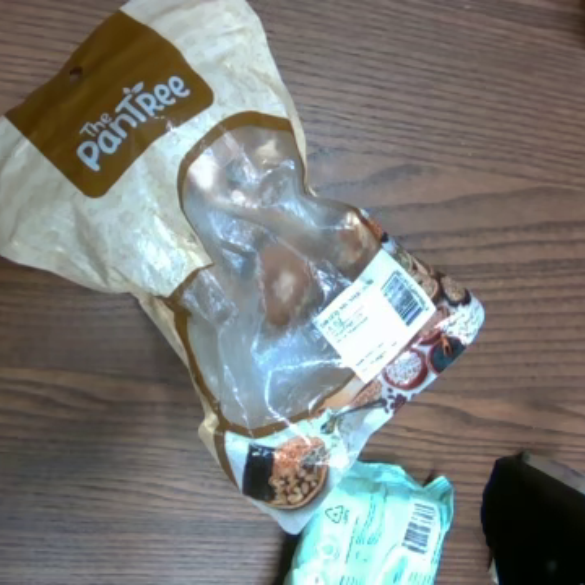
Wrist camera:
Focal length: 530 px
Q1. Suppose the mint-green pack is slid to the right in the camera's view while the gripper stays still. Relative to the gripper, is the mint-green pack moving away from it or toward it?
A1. away from it

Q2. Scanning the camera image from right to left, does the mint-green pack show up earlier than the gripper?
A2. yes

